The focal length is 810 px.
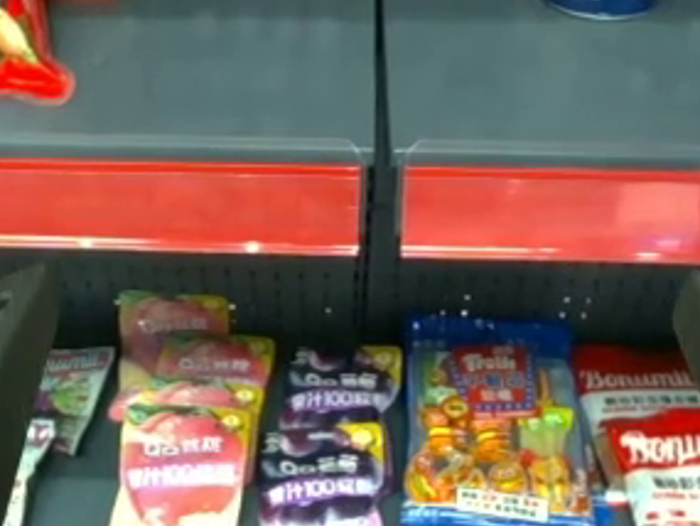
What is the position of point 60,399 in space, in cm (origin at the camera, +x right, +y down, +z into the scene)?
(-26.6, 12.7, 73.1)

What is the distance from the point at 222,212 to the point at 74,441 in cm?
42.2

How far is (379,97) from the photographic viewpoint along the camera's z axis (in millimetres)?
411

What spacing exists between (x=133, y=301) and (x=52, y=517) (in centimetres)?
23.0

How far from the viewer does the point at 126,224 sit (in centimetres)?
36.2

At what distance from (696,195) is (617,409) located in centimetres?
41.5

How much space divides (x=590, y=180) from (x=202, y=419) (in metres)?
0.437

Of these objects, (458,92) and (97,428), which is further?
(97,428)

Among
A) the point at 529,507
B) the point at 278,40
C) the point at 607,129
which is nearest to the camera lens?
the point at 607,129

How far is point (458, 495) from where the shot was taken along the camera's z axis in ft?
2.128

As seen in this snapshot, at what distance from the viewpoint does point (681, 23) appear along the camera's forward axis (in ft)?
1.535

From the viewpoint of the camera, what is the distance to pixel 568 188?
13.94 inches

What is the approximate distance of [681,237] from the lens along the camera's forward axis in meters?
0.361

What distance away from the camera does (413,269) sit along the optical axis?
2.567 feet

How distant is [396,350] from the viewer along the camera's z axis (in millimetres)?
778

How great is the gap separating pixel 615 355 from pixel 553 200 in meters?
0.487

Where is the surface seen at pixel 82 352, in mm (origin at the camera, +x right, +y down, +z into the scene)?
(-264, 90, 791)

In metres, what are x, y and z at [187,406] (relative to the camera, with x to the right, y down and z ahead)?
(-0.140, 0.127, 0.700)

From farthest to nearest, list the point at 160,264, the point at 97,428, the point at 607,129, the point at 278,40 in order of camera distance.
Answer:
the point at 160,264, the point at 97,428, the point at 278,40, the point at 607,129

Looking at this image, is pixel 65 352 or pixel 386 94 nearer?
pixel 386 94

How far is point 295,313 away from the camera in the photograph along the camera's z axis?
804 millimetres

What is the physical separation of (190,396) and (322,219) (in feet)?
1.311

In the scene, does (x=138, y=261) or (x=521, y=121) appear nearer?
(x=521, y=121)
